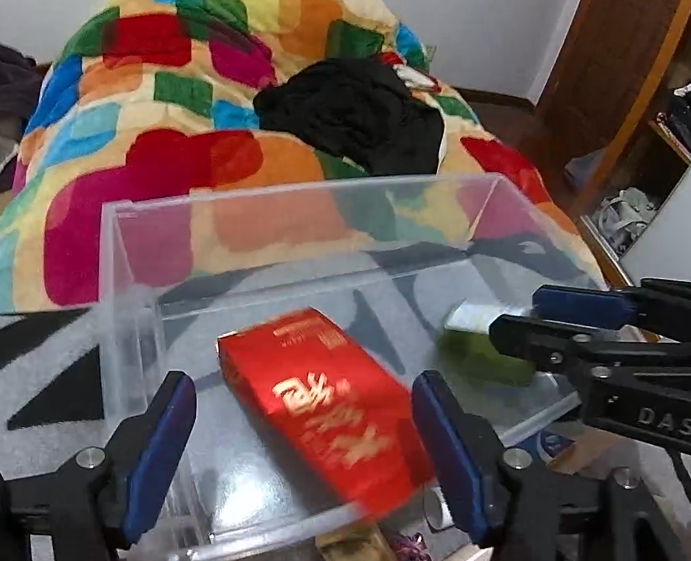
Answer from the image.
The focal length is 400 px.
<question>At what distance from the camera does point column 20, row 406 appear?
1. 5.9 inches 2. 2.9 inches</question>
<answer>1.</answer>
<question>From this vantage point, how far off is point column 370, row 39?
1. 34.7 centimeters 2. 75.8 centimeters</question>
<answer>2.</answer>
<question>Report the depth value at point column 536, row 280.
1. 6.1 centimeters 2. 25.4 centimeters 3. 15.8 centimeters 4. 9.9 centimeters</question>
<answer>2.</answer>
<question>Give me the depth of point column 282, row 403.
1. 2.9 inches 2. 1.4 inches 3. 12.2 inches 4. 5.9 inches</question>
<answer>4.</answer>
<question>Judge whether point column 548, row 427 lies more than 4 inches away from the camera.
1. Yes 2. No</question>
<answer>1.</answer>
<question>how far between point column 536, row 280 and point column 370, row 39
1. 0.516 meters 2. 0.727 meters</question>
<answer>2.</answer>
